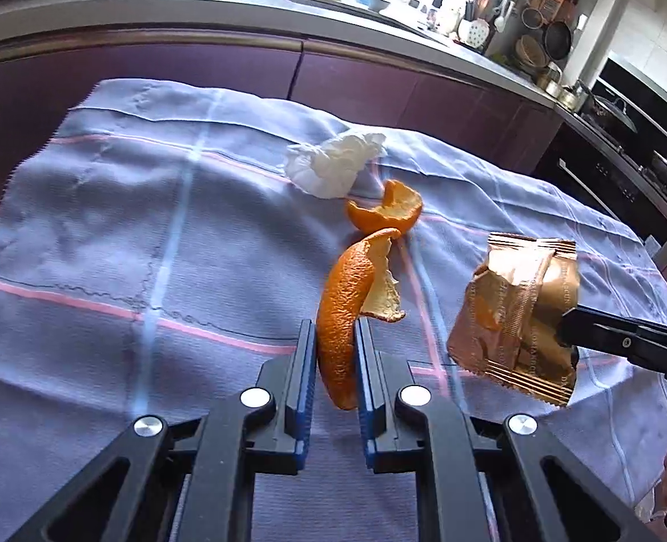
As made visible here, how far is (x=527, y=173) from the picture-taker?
60.81 inches

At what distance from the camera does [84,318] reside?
13.6 cm

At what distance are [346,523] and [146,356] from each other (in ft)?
0.376

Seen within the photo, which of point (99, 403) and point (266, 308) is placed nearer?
point (99, 403)

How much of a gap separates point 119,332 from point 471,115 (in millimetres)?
1151

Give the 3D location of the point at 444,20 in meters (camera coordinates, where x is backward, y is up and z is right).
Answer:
(-1.346, 1.210, 0.550)

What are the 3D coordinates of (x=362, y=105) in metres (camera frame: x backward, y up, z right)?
(-0.724, 0.366, 0.066)

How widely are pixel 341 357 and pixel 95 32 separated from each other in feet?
1.707

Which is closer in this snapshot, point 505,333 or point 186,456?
point 186,456

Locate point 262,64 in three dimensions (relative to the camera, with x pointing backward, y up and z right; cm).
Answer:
(-51.9, 34.8, -12.2)

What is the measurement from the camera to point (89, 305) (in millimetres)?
140

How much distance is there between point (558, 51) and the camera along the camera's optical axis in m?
1.499

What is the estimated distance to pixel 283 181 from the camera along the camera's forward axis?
25.7 centimetres

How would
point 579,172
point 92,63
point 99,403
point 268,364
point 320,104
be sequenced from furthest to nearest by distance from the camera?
point 579,172, point 320,104, point 92,63, point 99,403, point 268,364

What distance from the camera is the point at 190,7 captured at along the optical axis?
36.9 cm

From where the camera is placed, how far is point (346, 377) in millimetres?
117

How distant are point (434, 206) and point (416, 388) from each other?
26.2 centimetres

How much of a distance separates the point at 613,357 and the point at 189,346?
1.190 ft

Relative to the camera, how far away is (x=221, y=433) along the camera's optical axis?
0.068m

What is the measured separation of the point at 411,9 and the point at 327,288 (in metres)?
1.497

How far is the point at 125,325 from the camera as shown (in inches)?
5.60

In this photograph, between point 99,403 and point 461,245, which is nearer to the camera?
point 99,403

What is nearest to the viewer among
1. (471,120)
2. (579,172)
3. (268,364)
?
(268,364)
